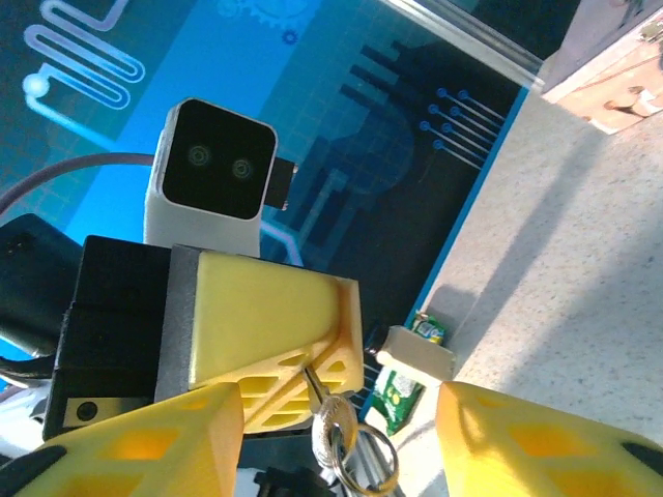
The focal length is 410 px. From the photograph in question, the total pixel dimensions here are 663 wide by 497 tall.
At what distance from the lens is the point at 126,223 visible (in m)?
0.703

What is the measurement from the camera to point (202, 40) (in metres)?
0.727

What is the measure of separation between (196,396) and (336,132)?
717 mm

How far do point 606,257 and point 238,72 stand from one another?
25.71 inches

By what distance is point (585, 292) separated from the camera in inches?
13.62

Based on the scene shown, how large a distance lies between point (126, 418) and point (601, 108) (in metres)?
0.474

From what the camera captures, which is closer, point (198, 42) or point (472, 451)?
point (472, 451)

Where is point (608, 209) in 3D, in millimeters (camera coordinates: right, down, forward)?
(255, -40, 372)

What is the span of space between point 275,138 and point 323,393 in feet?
0.375

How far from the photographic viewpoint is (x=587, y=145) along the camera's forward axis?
45.6 cm

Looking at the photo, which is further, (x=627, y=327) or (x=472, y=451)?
(x=627, y=327)

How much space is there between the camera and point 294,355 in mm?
93

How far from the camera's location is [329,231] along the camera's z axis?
750 mm

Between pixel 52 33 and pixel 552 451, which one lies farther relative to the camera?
pixel 52 33

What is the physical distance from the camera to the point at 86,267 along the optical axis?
0.133m

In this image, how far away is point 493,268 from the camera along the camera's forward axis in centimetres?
52.0

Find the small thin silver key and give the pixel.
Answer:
[329,419]

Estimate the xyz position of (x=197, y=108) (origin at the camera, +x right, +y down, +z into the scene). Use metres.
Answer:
(-0.052, -0.056, 0.156)
